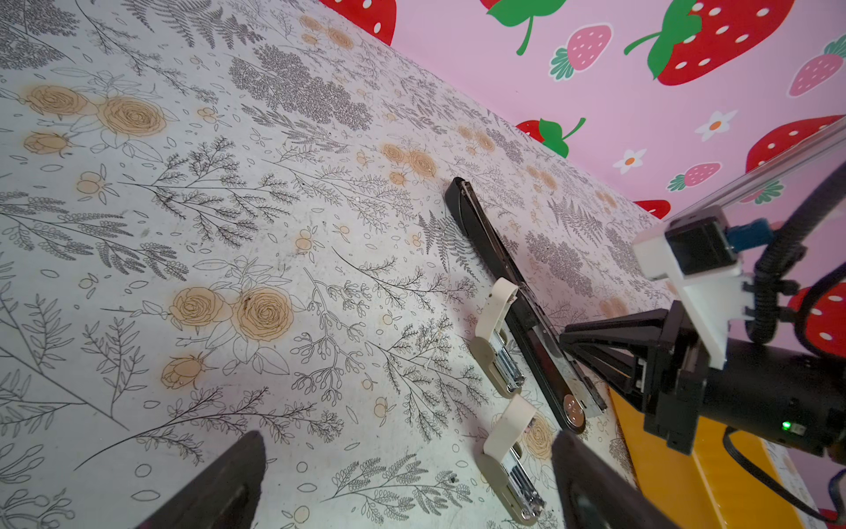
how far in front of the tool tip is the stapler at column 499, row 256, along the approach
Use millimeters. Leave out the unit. 243
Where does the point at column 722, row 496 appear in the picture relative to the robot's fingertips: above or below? below
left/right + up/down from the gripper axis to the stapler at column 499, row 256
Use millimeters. right by 102 and down by 42
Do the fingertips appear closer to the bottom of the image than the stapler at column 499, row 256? yes
